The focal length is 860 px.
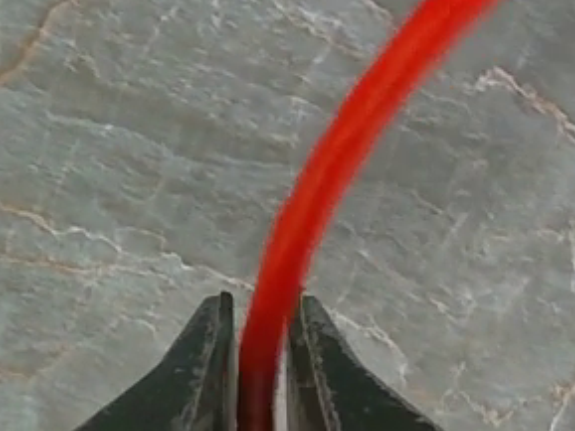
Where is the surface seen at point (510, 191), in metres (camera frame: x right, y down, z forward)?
(0.044, -0.005, 0.169)

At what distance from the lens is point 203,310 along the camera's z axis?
0.135 m

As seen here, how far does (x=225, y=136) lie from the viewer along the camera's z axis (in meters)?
0.151

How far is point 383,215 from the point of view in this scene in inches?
6.49

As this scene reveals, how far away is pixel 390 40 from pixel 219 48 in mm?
30

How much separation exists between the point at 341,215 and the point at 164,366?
0.063 meters

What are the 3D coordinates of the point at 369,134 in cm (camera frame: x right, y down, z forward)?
(1.4, -1.4, 15.3)

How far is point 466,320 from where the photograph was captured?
181mm

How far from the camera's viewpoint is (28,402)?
16.6cm

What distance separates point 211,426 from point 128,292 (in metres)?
0.061

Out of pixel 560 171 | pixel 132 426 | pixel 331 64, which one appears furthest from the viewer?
pixel 560 171

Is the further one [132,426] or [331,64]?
[331,64]

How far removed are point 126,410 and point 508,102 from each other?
98 millimetres

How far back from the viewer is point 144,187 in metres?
0.152

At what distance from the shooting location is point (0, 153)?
0.470 ft

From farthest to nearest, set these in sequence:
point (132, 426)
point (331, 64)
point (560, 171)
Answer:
point (560, 171) → point (331, 64) → point (132, 426)

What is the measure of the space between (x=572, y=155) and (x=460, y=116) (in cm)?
2.6

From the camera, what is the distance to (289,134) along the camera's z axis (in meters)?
0.153

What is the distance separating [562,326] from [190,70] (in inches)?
3.94

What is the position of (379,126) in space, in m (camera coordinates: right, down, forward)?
(0.016, -0.016, 0.153)

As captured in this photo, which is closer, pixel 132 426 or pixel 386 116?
pixel 132 426

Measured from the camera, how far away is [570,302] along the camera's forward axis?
0.607ft
